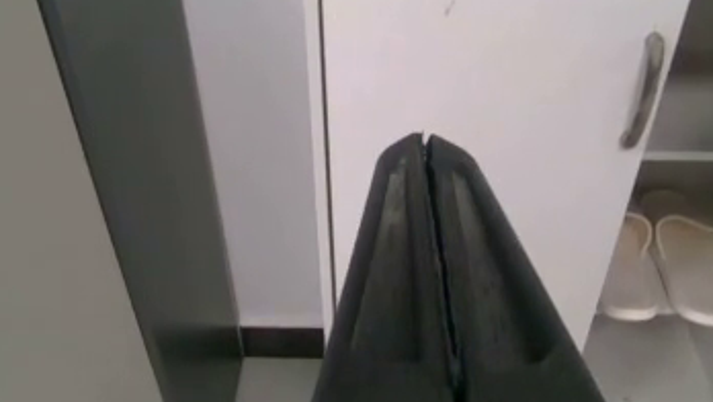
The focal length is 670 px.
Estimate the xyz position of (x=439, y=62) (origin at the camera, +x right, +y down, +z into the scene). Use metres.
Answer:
(0.060, -0.102, 0.503)

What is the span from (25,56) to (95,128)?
7.8 cm

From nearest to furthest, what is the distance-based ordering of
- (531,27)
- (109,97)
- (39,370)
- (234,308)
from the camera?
(531,27) → (109,97) → (39,370) → (234,308)

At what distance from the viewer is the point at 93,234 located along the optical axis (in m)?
0.63

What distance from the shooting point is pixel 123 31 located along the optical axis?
2.035ft

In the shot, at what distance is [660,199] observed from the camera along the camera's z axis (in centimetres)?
90.4

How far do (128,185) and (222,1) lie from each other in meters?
0.28

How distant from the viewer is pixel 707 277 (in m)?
0.81

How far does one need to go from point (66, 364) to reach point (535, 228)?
52.3 centimetres

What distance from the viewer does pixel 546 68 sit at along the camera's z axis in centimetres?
50.5

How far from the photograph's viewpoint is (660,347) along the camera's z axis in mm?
1015

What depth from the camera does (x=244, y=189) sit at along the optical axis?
0.98 metres

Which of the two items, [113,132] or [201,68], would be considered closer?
[113,132]

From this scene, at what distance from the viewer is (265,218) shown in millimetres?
1020

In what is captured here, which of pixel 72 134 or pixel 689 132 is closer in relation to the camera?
pixel 72 134

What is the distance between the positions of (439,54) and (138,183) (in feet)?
1.10

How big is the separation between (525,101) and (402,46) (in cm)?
10.7

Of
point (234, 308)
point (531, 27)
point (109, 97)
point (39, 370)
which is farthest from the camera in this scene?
point (234, 308)

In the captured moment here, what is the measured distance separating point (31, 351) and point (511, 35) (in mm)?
600

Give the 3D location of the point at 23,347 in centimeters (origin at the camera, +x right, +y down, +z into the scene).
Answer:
(-35.7, 15.6, 74.7)

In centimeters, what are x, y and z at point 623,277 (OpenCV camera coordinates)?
(31.4, 9.0, 80.7)

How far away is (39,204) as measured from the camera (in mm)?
607

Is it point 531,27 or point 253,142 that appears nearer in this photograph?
point 531,27
